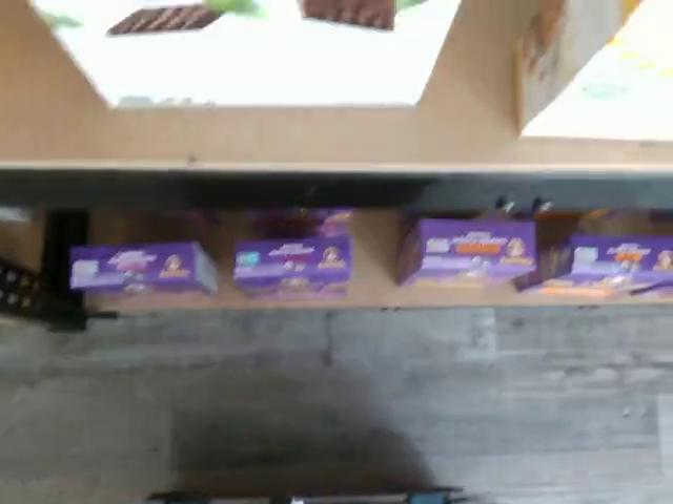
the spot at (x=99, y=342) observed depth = 99 centimetres
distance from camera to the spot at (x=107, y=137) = 29 centimetres
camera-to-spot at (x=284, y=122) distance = 30 centimetres
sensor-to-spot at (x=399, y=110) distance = 30 centimetres
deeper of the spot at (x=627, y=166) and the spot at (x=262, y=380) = the spot at (x=262, y=380)
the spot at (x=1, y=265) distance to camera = 70 centimetres
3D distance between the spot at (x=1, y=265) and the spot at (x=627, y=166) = 65 centimetres
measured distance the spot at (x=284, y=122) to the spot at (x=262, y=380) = 74 centimetres
